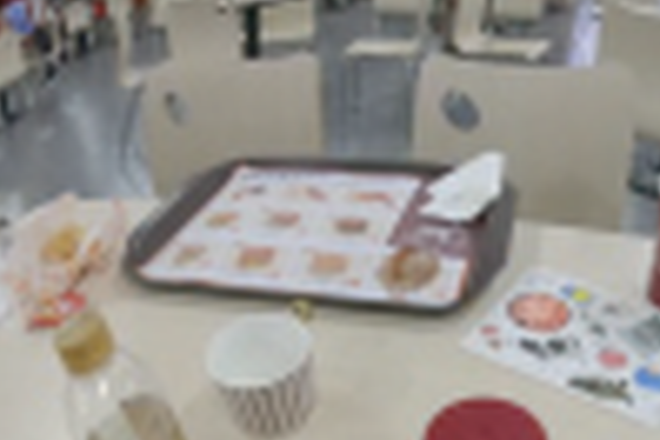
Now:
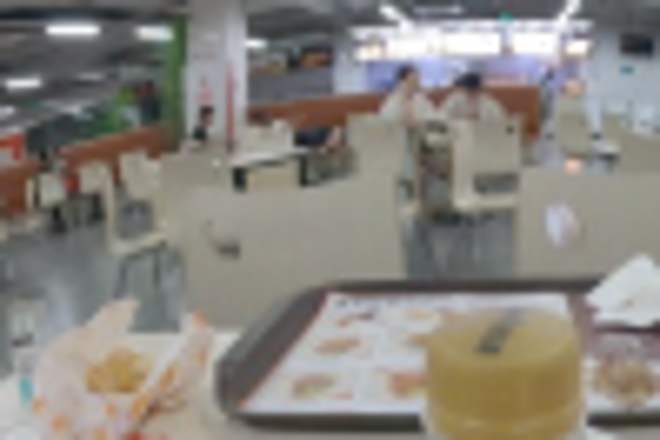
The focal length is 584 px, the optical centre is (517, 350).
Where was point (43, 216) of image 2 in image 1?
[67, 42]
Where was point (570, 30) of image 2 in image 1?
out of view
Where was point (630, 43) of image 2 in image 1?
out of view
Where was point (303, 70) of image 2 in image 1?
out of view
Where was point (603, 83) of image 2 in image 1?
out of view
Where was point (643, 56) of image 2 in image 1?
out of view
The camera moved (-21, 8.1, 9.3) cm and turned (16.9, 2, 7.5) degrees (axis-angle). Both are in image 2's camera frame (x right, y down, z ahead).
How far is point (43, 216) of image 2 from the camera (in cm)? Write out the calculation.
Match in image 1: (67, 42)
Lens distortion: too large to triangulate
Estimated depth ≈ 485.3 cm
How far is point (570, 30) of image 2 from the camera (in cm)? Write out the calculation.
Match in image 1: out of view, so can't triangulate
Estimated depth ≈ 697.9 cm
